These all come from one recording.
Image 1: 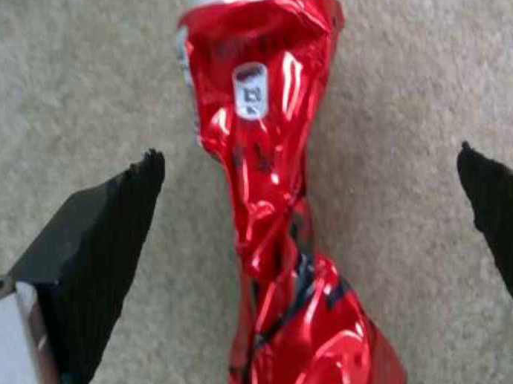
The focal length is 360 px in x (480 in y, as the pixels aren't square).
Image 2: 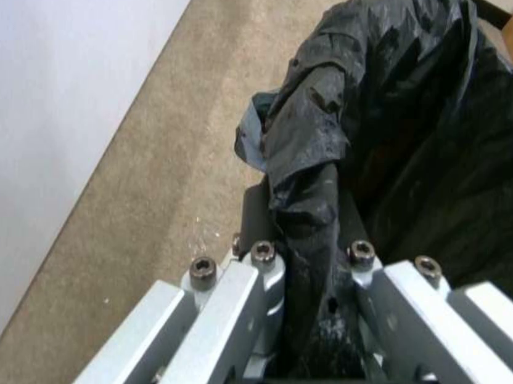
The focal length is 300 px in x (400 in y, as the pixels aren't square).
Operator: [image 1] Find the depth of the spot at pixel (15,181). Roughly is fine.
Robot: approximately 6 inches
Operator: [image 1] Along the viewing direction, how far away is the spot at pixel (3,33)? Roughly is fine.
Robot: approximately 7 inches
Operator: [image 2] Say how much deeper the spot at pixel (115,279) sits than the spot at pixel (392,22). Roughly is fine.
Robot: approximately 12 inches
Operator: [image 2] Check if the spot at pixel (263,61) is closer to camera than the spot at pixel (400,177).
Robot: no
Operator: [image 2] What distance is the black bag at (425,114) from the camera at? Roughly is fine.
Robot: approximately 7 inches
